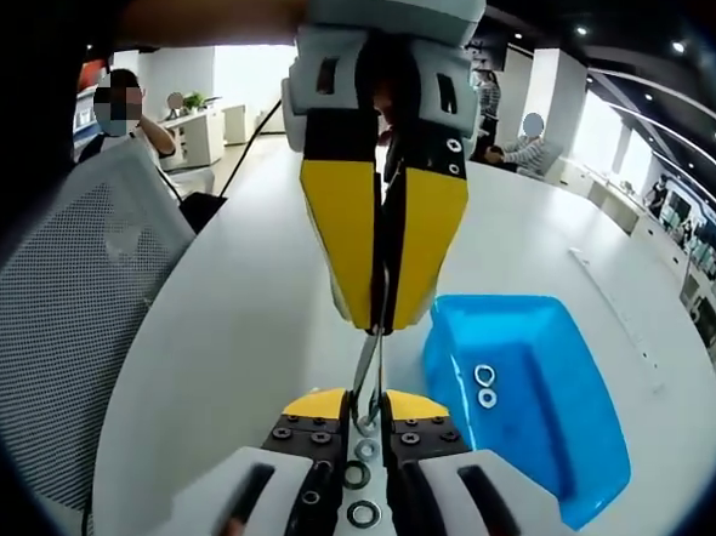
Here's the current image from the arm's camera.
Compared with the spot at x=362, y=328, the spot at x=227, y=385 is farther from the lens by 7.7 cm.
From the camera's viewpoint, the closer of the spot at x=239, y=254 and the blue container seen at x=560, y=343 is the blue container seen at x=560, y=343.
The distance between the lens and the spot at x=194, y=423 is 11.9 cm.
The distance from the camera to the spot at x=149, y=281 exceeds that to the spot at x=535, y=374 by 5.1 cm.
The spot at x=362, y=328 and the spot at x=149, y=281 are 27.0 cm apart.
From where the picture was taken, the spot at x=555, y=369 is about 14.7 cm away.
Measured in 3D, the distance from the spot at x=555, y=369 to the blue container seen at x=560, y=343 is 2.1 cm.
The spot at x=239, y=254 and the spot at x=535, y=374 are 30.6 cm apart.
